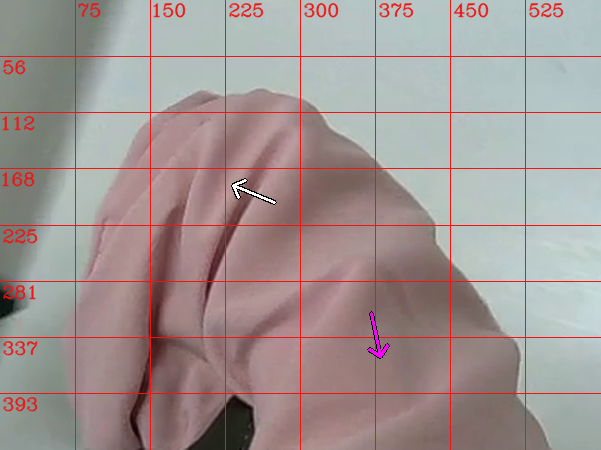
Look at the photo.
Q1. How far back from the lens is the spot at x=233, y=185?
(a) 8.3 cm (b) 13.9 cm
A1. b

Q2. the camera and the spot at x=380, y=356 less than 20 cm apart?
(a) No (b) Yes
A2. b

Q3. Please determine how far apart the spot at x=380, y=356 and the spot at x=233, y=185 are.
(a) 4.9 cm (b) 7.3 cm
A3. a

